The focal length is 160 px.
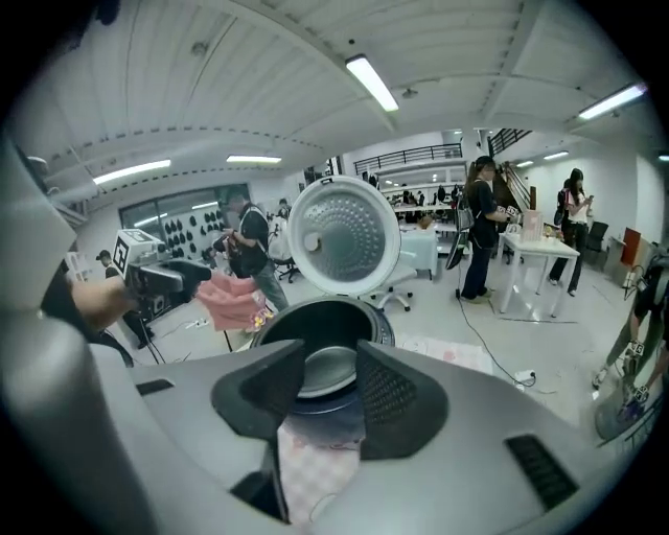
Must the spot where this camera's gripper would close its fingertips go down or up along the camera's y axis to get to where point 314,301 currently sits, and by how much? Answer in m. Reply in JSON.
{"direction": "down", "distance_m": 0.036}

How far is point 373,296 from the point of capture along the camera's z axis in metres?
2.047

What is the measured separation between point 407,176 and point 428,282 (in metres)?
2.248

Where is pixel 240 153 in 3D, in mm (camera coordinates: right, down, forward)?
(-2044, -2460, 2745)

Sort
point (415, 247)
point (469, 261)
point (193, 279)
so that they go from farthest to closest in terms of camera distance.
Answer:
point (469, 261), point (415, 247), point (193, 279)

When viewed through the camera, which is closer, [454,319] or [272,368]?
[272,368]

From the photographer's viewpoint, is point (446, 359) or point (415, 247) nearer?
point (446, 359)

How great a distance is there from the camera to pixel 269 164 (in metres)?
3.914

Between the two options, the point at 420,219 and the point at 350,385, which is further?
the point at 420,219

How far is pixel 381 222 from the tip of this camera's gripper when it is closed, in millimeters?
252

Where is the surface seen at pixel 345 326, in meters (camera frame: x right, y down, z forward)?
(0.027, 0.144, 0.353)

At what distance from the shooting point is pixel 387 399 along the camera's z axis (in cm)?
7.1

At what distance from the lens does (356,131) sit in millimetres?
2835

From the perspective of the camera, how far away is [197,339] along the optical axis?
1654 mm

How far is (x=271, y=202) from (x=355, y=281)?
477.2cm

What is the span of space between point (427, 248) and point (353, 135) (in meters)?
3.059

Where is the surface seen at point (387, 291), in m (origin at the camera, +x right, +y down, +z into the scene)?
(0.685, 0.337, 1.957)

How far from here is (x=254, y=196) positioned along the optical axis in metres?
4.168

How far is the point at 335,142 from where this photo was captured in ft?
10.927

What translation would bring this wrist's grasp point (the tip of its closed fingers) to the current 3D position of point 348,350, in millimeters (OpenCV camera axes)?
(43, 159, 255)

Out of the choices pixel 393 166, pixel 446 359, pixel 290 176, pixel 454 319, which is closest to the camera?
pixel 446 359

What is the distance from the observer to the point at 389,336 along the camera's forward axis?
0.816 ft

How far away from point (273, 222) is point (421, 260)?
2.005 meters

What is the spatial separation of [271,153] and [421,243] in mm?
3738

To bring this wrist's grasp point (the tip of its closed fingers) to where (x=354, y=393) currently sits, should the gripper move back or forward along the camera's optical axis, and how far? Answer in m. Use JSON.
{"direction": "forward", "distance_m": 0.059}

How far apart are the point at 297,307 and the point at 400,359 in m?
0.319

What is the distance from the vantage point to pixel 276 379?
2.95 inches
